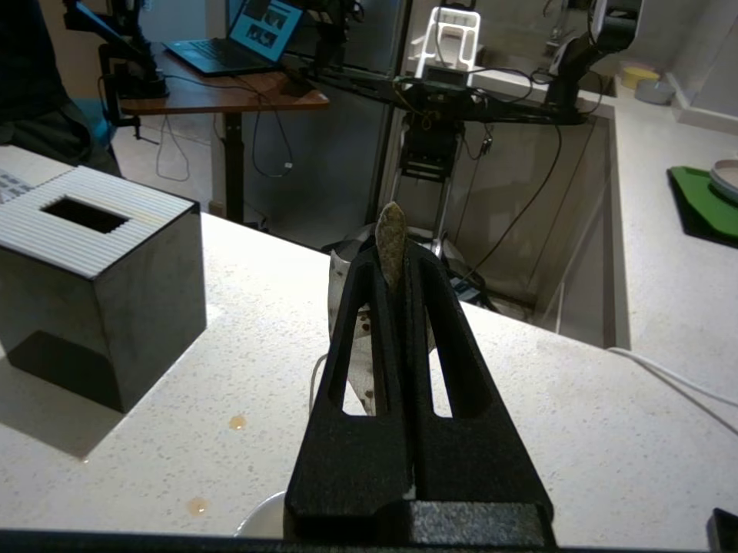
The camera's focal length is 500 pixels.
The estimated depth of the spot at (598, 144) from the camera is 1.39 m.
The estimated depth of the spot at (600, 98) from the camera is 1.41 m.
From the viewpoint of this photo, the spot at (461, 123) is 1.31 m away.
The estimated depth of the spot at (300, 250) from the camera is 0.66 m.
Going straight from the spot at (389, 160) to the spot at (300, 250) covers 1.06 m.
